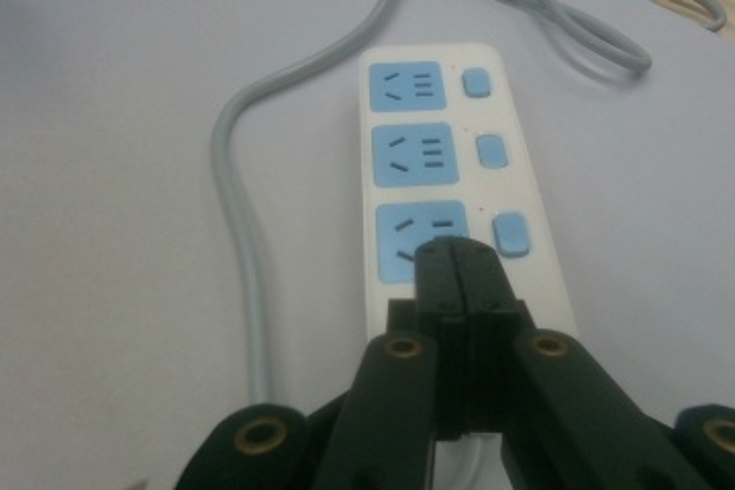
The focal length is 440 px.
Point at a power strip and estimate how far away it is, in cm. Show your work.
Location: (450, 186)
Opposite edges: (364, 194), (538, 188)
Span in pixels = √((538 - 364)² + (194 - 188)²) = 174 px
Actual span ≈ 6.9 cm
Distance from the camera = focal length × actual span / span in pixels = 440 × 6.9 / 174 = 17.4 cm
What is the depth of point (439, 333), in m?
0.08
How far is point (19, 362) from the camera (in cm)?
16.7
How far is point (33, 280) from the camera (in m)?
0.18
